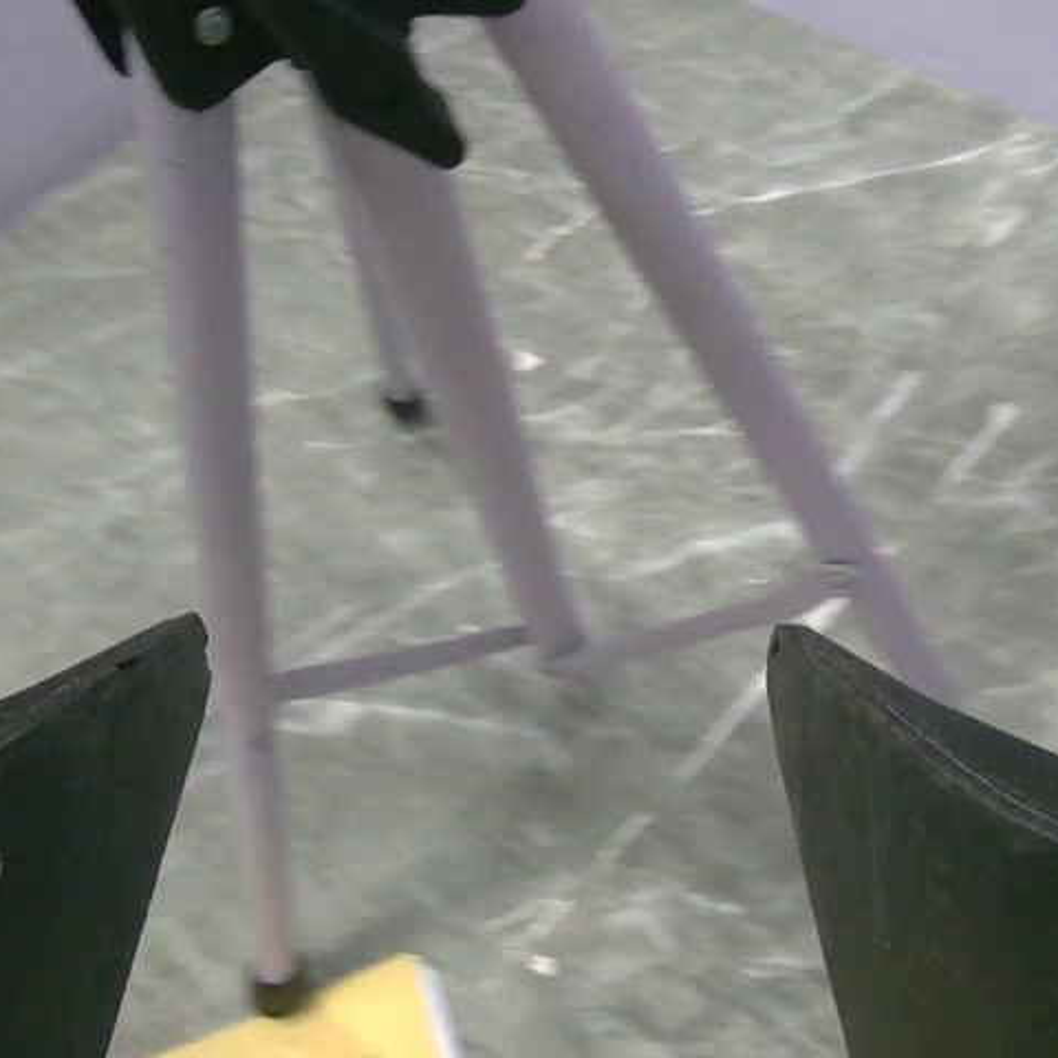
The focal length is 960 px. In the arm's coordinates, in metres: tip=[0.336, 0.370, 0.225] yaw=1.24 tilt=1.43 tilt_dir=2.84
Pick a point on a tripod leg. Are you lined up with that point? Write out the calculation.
Tripod leg: pixel (402, 188)
Spot straight below the gripper: (621, 903)
Error right in the image ~ -0.009 m
Error up in the image ~ 0.072 m
Image right, in the arm's axes = (cos(yaw), sin(yaw)) = (cos(1.24), sin(1.24)) = (0.325, 0.946)
Image up, in the arm's axes = (-sin(yaw), cos(yaw)) = (-0.946, 0.325)
Move = error right * image right + error up * image up = -0.009 * (0.325, 0.946) + 0.072 * (-0.946, 0.325) = (-0.071, 0.015) m
Goal = tip + move = (0.336, 0.370) + (-0.071, 0.015) = (0.265, 0.385) m
Distance to move = sqrt((-0.071)**2 + 0.015**2) = 0.073 m
Lined up (within 0.02 m)? 0.073 >= 0.02, so no
